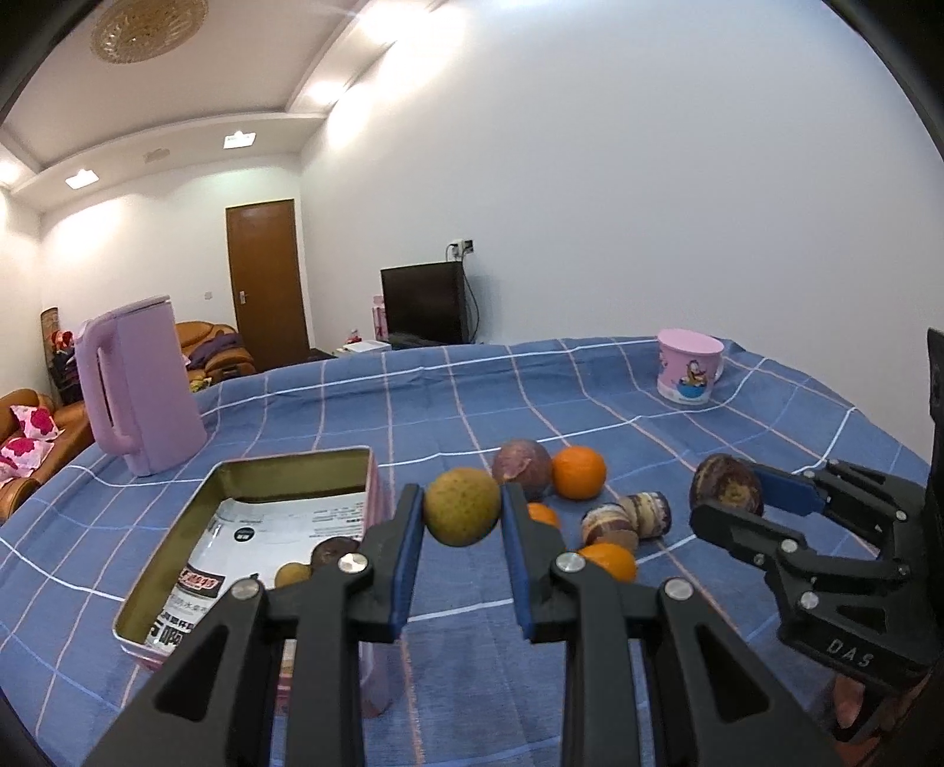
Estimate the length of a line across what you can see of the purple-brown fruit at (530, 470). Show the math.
Real size ≈ 4.9 cm
Edges: (497, 451), (552, 482)
Apparent size = √((552 − 497)² + (482 − 451)²) = 63 px
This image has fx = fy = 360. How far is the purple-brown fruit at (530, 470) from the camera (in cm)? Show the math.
Depth = focal length × real size / apparent size = 360 × 4.9 / 63 = 28.0 cm
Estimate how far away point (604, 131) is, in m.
0.957
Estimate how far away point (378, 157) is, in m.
2.121
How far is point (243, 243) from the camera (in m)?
3.378
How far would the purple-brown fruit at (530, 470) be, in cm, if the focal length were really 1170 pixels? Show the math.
Depth = focal length × real size / apparent size = 1170 × 4.9 / 63 = 91.0 cm
